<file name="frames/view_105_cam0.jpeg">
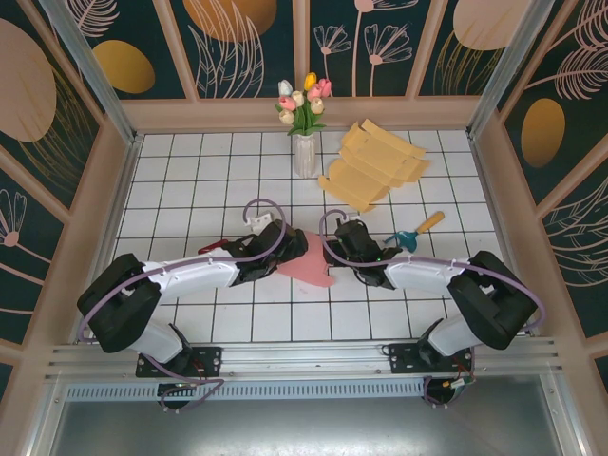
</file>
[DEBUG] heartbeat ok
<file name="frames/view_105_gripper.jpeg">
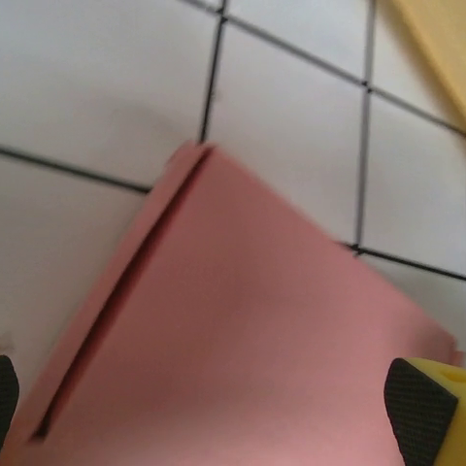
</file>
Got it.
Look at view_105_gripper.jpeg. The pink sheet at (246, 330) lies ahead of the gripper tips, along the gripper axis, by 6.0 centimetres.
